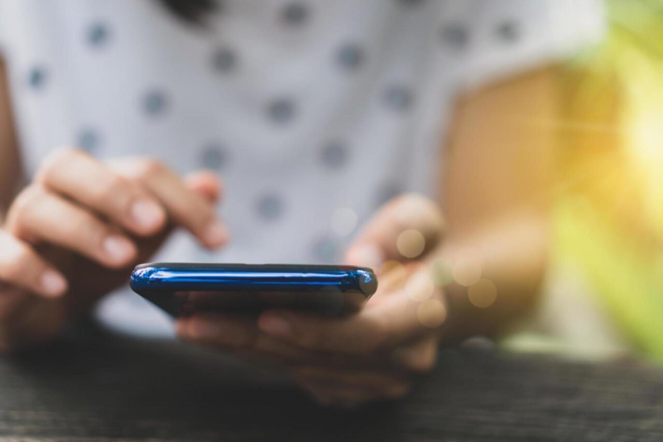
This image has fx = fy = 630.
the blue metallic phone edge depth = 187 mm
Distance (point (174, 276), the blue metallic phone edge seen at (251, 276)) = 24 mm
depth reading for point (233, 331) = 248 mm
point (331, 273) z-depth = 188 mm
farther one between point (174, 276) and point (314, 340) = point (314, 340)
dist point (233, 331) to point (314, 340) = 32 mm
